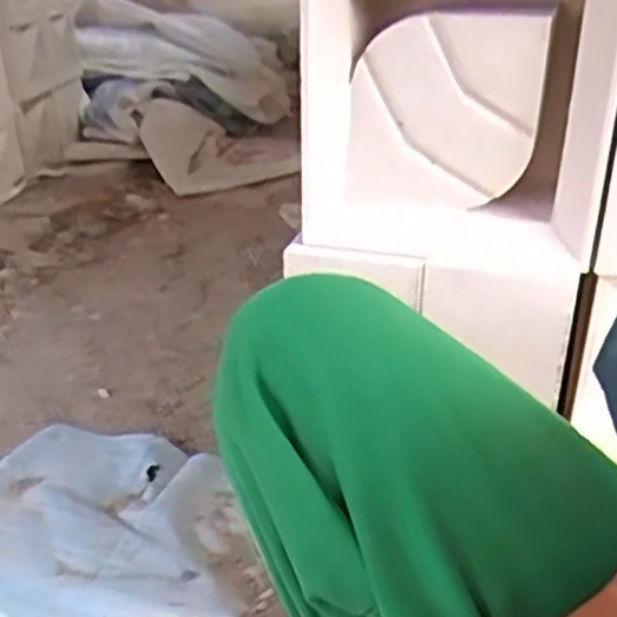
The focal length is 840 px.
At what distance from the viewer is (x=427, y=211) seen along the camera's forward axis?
611 mm

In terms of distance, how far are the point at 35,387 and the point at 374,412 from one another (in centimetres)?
96.5

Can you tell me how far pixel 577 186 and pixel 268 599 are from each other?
20.32 inches

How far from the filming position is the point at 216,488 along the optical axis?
3.330 ft

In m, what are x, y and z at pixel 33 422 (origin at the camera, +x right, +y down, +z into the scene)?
(-0.390, 0.162, 1.170)

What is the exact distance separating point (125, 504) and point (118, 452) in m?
0.094

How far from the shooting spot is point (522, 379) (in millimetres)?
604

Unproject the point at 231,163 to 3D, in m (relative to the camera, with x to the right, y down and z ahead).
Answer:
(-0.223, -0.415, 2.469)

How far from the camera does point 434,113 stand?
1.952 feet

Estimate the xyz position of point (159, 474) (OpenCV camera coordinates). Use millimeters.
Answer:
(-187, 209, 1040)

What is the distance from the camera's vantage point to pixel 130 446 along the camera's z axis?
1083 millimetres

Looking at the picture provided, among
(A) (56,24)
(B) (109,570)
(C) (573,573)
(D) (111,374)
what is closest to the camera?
(C) (573,573)

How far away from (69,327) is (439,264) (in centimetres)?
103.3

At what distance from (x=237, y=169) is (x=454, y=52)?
193.8 centimetres

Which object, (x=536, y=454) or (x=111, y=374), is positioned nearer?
(x=536, y=454)

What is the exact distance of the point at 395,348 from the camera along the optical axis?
430 millimetres

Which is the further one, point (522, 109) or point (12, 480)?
point (12, 480)

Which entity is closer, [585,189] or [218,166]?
[585,189]

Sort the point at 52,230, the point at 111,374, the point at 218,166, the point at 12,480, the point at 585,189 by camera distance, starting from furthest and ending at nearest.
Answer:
the point at 218,166 → the point at 52,230 → the point at 111,374 → the point at 12,480 → the point at 585,189

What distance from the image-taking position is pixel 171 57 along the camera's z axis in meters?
2.772

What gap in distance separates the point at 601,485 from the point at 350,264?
24.6 centimetres

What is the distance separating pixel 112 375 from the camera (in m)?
1.305

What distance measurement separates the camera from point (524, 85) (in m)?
0.569
